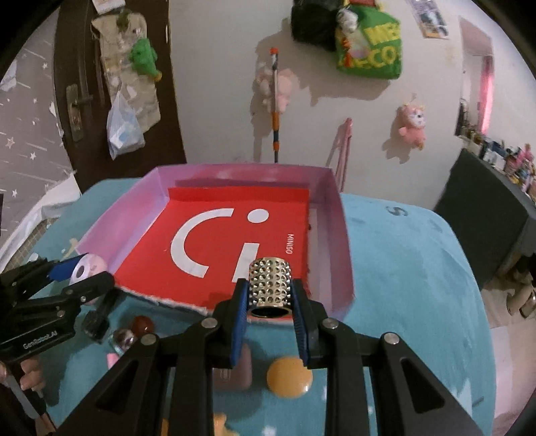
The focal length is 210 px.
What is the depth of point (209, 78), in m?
0.93
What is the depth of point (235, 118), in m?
1.08
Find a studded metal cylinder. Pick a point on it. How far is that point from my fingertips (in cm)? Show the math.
Where the fingertips would meet: at (270, 289), depth ≈ 12.9 cm
Studded metal cylinder: at (270, 277), depth ≈ 11.7 cm
Ahead = object depth - fingertip depth = 11.7 - 12.9 = -1.2 cm
Right of the fingertips ≈ 0.0 cm
Down from the fingertips ≈ -1.0 cm
Distance = sqrt(ahead^2 + right^2 + down^2) = sqrt((-1.2)^2 + 0.0^2 + (-1.0)^2) = 1.6 cm
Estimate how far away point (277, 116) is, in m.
0.91
